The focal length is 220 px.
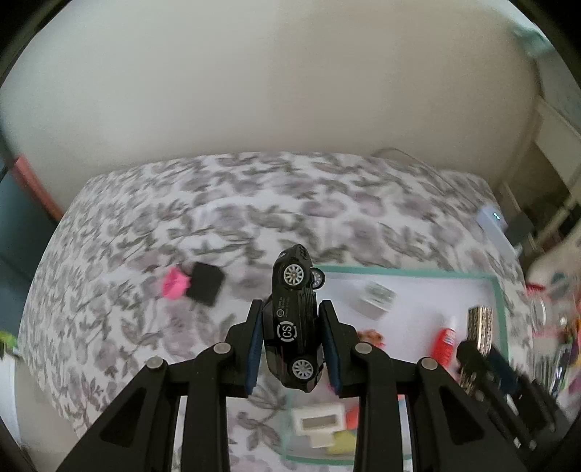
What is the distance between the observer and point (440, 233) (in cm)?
30.6

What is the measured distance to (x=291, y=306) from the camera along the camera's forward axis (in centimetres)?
9.8

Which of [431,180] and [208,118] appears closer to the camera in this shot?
[431,180]

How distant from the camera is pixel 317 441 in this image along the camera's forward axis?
16.2cm

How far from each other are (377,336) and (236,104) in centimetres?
48.4

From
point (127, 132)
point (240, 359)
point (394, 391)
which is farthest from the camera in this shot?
point (127, 132)

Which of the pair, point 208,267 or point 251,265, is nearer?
point 208,267

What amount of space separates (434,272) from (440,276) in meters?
0.014

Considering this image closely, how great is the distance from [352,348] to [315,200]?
31.0 centimetres

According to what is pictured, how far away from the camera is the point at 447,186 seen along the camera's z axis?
360 millimetres

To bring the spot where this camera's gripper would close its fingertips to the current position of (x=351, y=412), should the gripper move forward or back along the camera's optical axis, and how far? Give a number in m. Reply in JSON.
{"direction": "forward", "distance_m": 0.056}

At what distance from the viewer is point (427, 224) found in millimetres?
317

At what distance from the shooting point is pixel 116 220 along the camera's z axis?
0.404 meters

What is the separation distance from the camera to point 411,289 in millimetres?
263

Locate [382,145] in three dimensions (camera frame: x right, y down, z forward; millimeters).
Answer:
(201, -226, 415)

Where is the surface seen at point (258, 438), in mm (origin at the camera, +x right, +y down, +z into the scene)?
(-36, 218, 188)

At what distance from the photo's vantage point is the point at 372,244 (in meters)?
0.308

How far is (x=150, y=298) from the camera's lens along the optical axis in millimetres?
294

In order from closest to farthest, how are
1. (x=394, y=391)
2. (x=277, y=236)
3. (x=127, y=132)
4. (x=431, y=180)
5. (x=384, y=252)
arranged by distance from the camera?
(x=394, y=391) < (x=384, y=252) < (x=277, y=236) < (x=431, y=180) < (x=127, y=132)

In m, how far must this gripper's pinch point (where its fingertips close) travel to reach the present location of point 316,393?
0.154

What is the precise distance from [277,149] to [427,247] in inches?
14.49

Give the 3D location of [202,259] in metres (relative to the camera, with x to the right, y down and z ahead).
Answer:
(-0.131, 0.015, 0.321)

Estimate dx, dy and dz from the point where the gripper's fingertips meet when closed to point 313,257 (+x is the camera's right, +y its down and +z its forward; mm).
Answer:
(34, -24, 178)

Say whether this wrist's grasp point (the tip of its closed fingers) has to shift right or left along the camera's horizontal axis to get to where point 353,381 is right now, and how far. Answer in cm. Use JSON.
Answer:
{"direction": "right", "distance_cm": 2.2}

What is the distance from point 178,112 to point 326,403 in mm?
616

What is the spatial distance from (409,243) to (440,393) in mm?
290

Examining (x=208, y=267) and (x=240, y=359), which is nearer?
(x=240, y=359)
